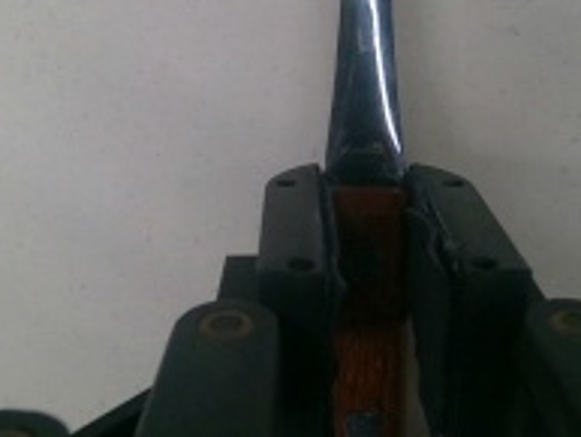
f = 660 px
1. ok so the wooden handle seen at (x=365, y=342) and point (x=200, y=354), which one is further away from the camera in this shot
wooden handle seen at (x=365, y=342)
2. Is the separation between point (x=471, y=215) and the camera under 5 cm?
No.
3. point (x=305, y=236) further than 4 cm from cam
Yes.
4. I'd like the distance from the camera to point (x=419, y=188). I need it in cm. Just the number.
9.0
